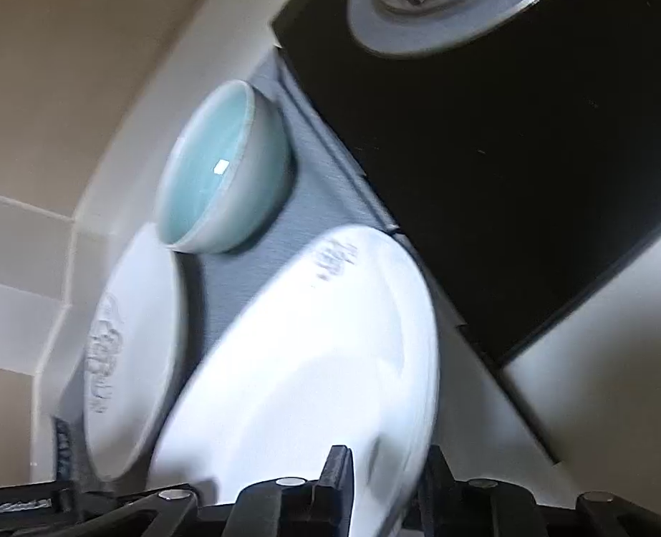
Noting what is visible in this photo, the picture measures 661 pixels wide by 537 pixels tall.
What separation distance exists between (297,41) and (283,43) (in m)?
0.025

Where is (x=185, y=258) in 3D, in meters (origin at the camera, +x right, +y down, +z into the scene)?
(-0.115, -0.010, 0.414)

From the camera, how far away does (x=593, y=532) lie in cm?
7.0

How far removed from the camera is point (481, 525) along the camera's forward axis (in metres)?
0.087

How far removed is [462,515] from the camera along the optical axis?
89 mm

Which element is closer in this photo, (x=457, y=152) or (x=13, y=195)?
(x=457, y=152)

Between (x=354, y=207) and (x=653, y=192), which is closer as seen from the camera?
(x=653, y=192)

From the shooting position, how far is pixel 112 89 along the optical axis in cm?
53.9

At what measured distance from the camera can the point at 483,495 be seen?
90 millimetres

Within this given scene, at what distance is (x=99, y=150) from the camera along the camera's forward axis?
58.5 centimetres

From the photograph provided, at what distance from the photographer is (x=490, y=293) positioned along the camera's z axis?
0.183m

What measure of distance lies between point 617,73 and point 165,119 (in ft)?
1.659

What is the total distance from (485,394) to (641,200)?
0.275 feet

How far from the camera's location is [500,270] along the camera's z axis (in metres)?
0.183

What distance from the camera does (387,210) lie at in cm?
24.1

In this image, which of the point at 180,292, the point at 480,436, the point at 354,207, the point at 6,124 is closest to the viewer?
the point at 480,436

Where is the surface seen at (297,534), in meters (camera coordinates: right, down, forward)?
(-0.007, 0.050, 0.092)

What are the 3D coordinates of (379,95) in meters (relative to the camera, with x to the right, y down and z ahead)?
(0.024, -0.093, 0.277)

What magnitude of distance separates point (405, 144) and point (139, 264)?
28.7 centimetres

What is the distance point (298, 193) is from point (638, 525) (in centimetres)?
26.3

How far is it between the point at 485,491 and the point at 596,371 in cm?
7.6

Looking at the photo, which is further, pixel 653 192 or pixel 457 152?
pixel 457 152

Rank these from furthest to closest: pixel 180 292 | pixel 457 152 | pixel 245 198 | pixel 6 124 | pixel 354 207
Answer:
pixel 6 124 → pixel 180 292 → pixel 245 198 → pixel 354 207 → pixel 457 152
